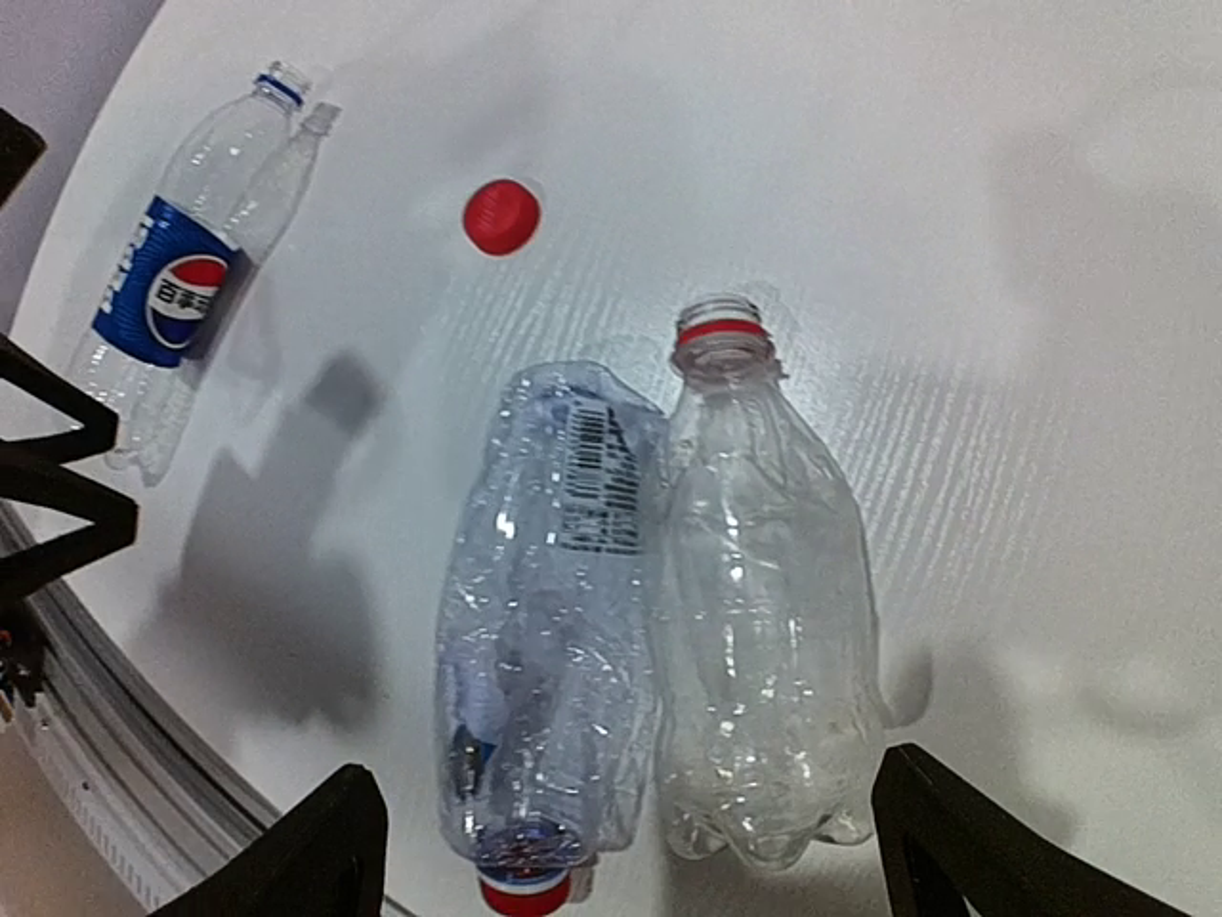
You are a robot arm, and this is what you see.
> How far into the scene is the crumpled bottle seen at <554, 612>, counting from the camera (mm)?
Roughly 196 mm.
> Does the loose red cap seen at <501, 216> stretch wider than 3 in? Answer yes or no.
No.
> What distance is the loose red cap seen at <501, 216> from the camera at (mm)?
Roughly 262 mm.
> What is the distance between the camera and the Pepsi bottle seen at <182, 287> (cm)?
Roughly 29 cm.
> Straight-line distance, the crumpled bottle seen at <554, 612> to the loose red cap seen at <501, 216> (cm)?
Roughly 16 cm.
